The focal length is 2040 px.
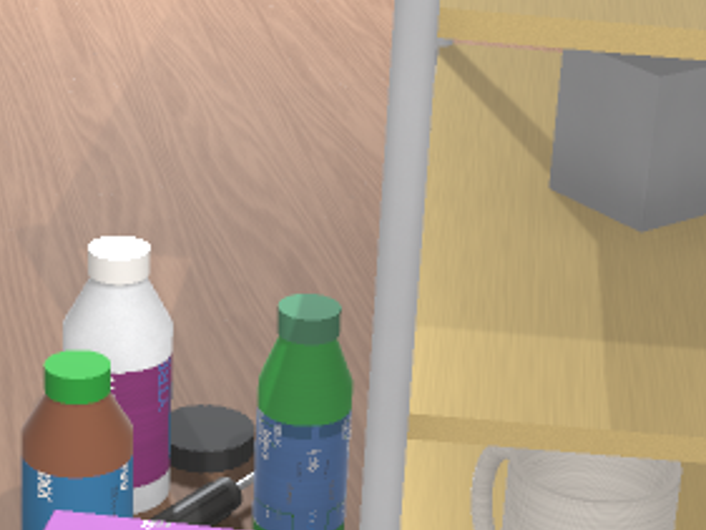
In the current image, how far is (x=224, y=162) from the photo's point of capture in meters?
1.504

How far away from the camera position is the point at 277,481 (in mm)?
988

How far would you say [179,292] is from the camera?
1.289 metres

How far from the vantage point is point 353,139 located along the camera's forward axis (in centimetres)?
156.5

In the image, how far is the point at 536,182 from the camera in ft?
3.346

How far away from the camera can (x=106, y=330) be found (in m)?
1.001

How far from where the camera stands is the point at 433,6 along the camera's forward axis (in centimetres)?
71.4

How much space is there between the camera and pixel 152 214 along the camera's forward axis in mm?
1404
